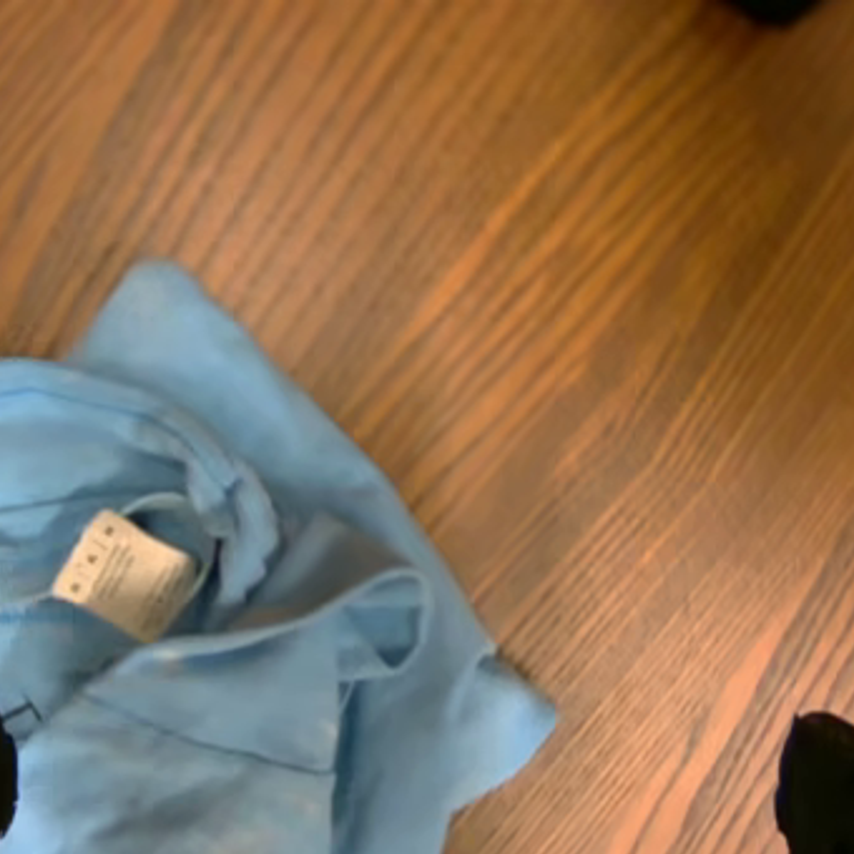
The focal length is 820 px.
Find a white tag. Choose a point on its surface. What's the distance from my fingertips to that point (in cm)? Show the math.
Where the fingertips would meet: at (389, 743), depth ≈ 9.5 cm
White tag: at (129, 576), depth ≈ 21.1 cm
Ahead = object depth - fingertip depth = 21.1 - 9.5 = 11.6 cm
Right of the fingertips ≈ -6.8 cm
Down from the fingertips ≈ -0.2 cm
Distance = √(ahead² + right² + down²) = √(11.6² + (-6.8)² + (-0.2)²) = 13.4 cm
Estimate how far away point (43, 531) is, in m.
0.213
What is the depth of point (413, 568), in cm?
21.4
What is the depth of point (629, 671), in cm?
27.6
